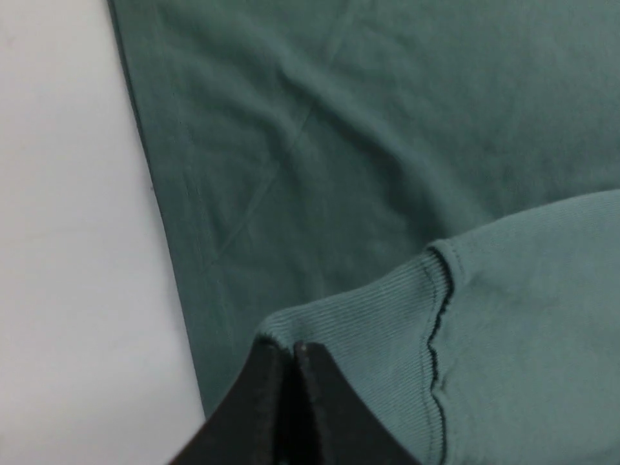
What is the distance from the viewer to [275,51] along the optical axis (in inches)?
12.82

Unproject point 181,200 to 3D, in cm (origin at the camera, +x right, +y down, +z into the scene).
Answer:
(-6.9, -1.7, 31.2)

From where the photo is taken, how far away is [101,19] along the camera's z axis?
32.4 centimetres

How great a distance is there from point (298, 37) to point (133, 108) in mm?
100

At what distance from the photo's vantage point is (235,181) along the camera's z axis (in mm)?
315

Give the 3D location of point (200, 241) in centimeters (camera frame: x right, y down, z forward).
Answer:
(-5.9, 0.5, 30.9)

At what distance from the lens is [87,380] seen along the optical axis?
296 mm

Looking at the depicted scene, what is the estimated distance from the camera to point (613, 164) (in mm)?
332

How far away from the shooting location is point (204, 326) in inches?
11.94

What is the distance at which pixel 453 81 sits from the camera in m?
0.327

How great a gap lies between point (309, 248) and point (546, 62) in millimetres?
167

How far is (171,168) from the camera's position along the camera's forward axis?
31.4 cm

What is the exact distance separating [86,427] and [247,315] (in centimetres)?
10.0

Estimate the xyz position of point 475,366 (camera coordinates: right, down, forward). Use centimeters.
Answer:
(7.5, 6.1, 27.1)

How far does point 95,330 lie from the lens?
29.9 cm

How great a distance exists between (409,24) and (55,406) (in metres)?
0.275

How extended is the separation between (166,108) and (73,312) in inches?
4.76

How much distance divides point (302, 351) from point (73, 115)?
0.846ft
